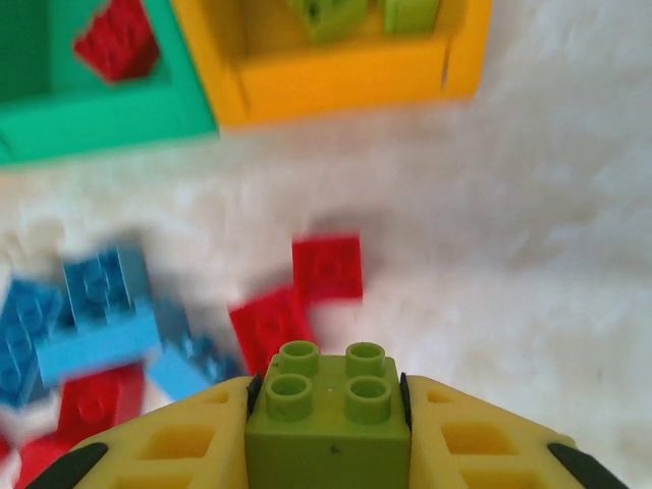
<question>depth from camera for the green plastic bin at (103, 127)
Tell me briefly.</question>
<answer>Its depth is about 19.0 centimetres.</answer>
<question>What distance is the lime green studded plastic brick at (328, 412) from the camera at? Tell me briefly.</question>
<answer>Depth: 8.0 centimetres.</answer>
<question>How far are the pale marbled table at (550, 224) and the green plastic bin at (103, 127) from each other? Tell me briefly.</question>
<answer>Close to 22.3 centimetres.</answer>
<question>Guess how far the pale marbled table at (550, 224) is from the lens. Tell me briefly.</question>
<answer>Roughly 19.8 centimetres from the viewpoint.</answer>
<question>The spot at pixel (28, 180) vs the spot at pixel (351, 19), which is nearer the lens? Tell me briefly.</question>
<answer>The spot at pixel (351, 19) is closest.</answer>
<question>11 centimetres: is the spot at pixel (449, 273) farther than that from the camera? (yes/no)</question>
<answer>yes</answer>
